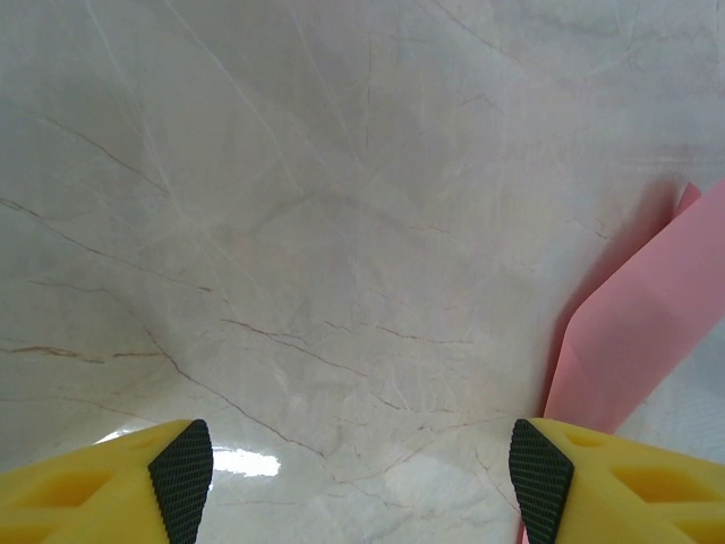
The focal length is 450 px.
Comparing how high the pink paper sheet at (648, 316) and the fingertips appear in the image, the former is higher.
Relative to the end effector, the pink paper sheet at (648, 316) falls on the right.
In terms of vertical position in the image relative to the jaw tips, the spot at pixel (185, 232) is further up.
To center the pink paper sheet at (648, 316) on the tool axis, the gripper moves 124 millimeters to the right and 27 millimeters down.
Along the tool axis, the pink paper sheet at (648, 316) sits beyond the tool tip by 93 millimeters.
